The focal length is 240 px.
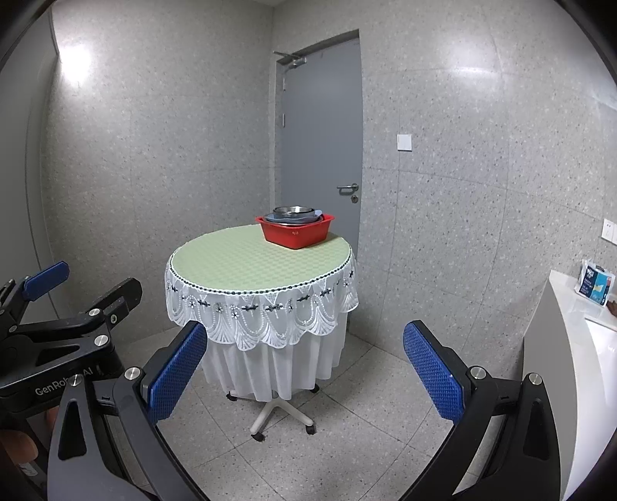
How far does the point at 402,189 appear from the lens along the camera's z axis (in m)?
1.269

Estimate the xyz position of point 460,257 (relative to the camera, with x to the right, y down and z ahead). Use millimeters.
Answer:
(846, 8, 1101)

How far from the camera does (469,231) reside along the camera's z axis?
1.033 meters

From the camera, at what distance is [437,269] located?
1223 millimetres

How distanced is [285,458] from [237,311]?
3.045 ft

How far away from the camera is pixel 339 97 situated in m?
1.424

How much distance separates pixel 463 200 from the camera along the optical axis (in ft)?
3.337

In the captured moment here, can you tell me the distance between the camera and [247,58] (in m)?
1.559

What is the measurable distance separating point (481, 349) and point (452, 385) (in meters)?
1.505

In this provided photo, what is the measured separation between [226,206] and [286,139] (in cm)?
78.9

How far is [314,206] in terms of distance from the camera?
6.086ft

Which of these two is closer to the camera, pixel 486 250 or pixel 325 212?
pixel 486 250

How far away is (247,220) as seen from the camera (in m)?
2.083

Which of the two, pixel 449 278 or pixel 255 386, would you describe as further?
pixel 449 278

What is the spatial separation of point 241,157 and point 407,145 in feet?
4.382

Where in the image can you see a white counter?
(571,347)

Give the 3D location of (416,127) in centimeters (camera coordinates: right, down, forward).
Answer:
(61.9, -71.4, 108.5)

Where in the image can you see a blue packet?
(596,283)

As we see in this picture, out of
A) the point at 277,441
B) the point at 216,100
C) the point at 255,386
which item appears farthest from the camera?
the point at 216,100
